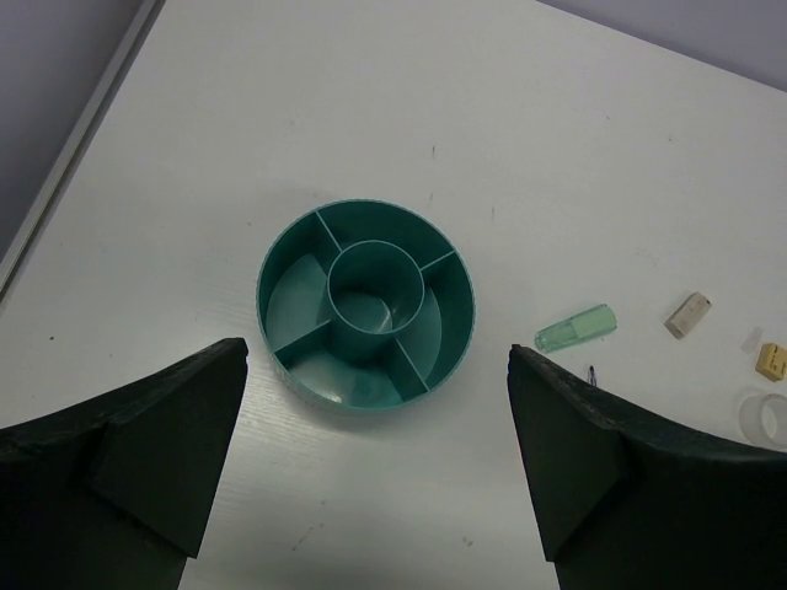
Please say if the round teal organizer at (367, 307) is on the left or right of the tool. Format: JSON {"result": "left"}
